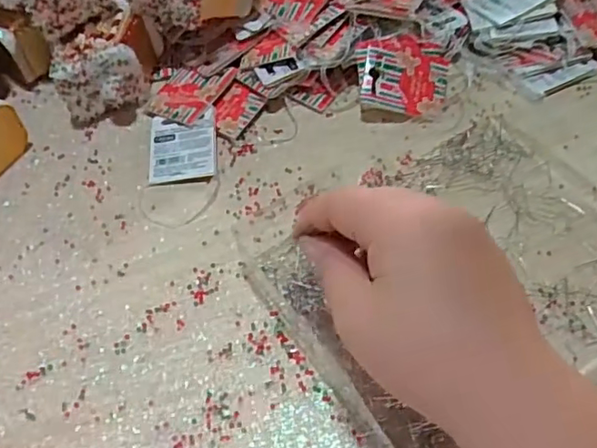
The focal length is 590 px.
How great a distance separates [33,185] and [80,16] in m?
0.12

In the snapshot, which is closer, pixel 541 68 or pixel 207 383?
pixel 207 383

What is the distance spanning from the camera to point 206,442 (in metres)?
0.29

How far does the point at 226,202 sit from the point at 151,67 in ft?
0.45

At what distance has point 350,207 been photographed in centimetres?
23.5

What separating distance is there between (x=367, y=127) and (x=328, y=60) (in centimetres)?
5.3

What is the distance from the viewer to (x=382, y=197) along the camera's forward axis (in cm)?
23.0

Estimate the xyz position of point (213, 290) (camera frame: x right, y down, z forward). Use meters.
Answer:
(-0.050, 0.039, 0.344)

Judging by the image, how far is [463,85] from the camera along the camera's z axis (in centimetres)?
42.2

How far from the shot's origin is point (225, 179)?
38.9cm

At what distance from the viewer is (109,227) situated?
37.1 centimetres

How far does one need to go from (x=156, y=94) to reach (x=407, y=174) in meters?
0.19

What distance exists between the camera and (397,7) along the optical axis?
0.41m

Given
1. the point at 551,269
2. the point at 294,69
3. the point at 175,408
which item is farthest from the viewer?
the point at 294,69

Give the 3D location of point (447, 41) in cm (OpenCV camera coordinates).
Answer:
(10.9, -13.3, 42.9)

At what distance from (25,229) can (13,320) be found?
63 mm

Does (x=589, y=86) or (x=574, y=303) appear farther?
(x=589, y=86)

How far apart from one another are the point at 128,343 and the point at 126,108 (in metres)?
0.18

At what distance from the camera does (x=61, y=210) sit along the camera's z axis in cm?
38.0

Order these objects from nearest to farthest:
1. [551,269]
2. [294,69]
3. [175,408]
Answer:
1. [175,408]
2. [551,269]
3. [294,69]

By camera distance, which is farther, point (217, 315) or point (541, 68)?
point (541, 68)

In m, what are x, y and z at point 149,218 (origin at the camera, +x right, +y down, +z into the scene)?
(-0.095, -0.004, 0.375)

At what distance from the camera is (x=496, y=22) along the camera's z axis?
42.4cm
